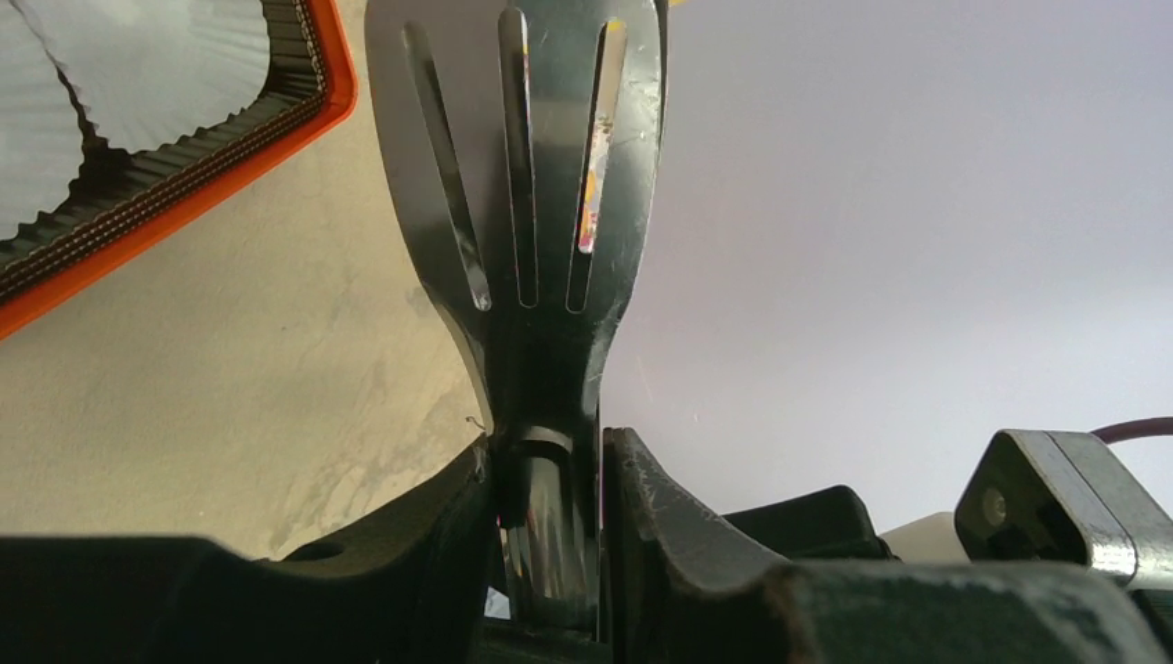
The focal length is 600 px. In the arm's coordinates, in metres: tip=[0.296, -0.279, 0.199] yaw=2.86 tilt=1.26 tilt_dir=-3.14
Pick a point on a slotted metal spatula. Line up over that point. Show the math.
Slotted metal spatula: pixel (533, 180)
Going straight down, the gripper lands at: (39, 312)
Error right in the picture ≈ -0.017 m (measured parallel to the ground, though from here the point appears right of the landing spot)
Error up in the picture ≈ 0.070 m
Picture right, in the arm's axes = (cos(yaw), sin(yaw)) = (cos(2.86), sin(2.86)) = (-0.961, 0.278)
Picture up, in the arm's axes = (-sin(yaw), cos(yaw)) = (-0.278, -0.961)
Move = error right * picture right + error up * picture up = -0.017 * (-0.961, 0.278) + 0.070 * (-0.278, -0.961) = (-0.003, -0.072) m
Goal = tip + move = (0.296, -0.279) + (-0.003, -0.072) = (0.293, -0.351) m
Length of the move = sqrt((-0.003)^2 + (-0.072)^2) = 0.072 m
Lined up already (within 0.02 m)? 0.072 >= 0.02, so no
